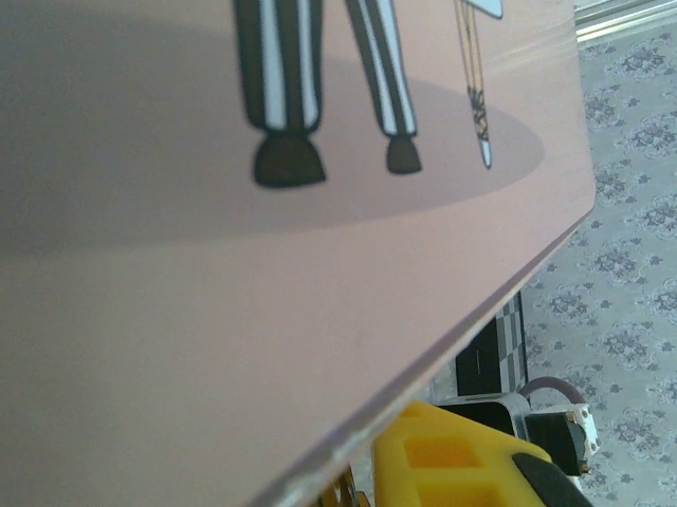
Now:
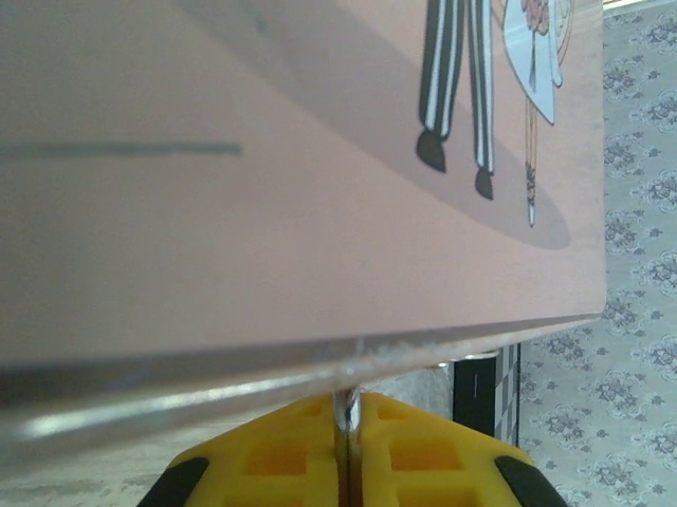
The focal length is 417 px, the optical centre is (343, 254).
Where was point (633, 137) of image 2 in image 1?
[620, 165]
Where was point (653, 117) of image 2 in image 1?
[638, 144]
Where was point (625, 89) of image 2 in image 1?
[607, 118]
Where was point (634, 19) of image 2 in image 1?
[606, 50]
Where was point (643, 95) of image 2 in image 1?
[625, 123]
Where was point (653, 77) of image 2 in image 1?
[633, 105]
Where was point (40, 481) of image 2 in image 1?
out of view
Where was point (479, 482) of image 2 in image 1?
on the gripper
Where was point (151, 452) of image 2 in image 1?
out of view
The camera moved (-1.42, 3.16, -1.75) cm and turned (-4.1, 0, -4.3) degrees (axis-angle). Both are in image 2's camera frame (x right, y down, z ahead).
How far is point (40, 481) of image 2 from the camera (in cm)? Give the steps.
Match in image 1: out of view, so can't triangulate
Depth by eye ≈ 9.5 cm
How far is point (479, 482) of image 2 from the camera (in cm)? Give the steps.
Match in image 1: it moves with the camera, so can't triangulate
Depth by eye ≈ 5.5 cm
